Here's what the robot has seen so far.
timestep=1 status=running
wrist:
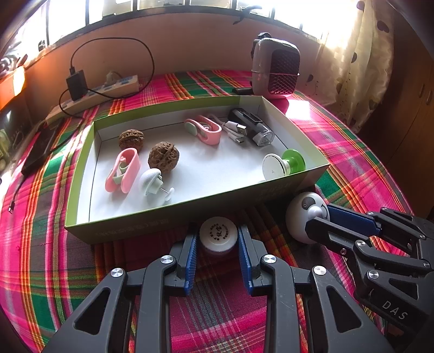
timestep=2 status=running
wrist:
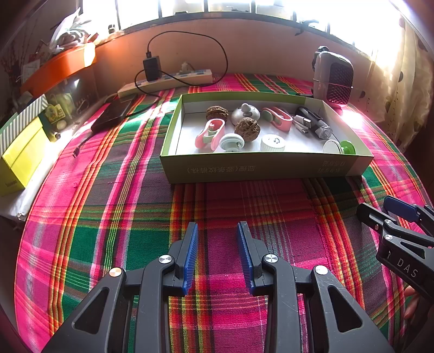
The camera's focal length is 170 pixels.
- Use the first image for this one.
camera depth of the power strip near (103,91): 10.2 inches.
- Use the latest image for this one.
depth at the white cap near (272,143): 6.5 inches.
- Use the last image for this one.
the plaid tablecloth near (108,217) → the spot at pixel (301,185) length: 7.6 inches.
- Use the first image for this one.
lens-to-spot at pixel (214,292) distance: 4.0 inches.
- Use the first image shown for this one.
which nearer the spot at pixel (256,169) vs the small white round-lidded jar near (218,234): The small white round-lidded jar near (218,234).
